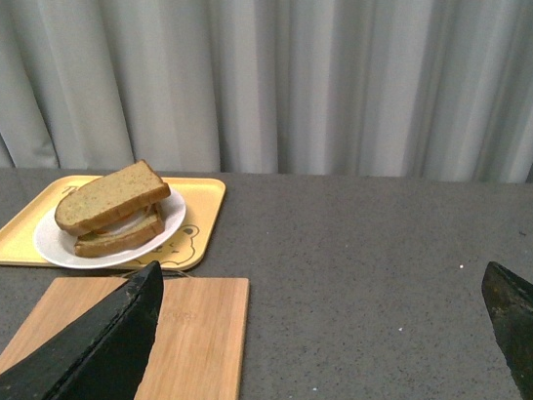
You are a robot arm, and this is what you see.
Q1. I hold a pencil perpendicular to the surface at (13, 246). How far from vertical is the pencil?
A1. about 1°

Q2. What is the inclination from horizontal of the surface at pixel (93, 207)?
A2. about 15°

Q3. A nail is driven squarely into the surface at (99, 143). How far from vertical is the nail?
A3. about 81°

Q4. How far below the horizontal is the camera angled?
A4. about 32°

